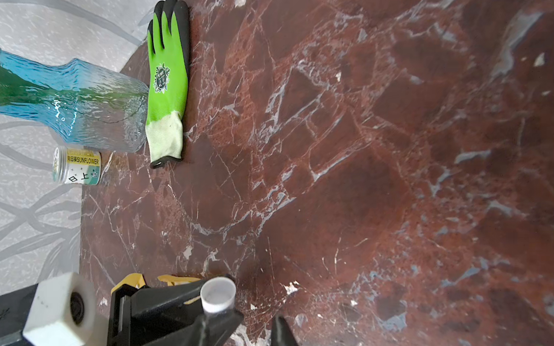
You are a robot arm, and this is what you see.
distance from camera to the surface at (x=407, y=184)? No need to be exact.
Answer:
approx. 17 cm
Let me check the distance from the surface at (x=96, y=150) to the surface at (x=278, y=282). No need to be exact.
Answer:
approx. 59 cm
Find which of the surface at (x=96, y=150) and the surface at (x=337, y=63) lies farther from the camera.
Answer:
the surface at (x=96, y=150)
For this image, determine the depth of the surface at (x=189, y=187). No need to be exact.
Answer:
approx. 32 cm
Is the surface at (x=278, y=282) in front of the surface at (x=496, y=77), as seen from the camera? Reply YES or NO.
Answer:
NO
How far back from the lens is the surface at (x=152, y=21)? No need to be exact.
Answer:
approx. 37 cm
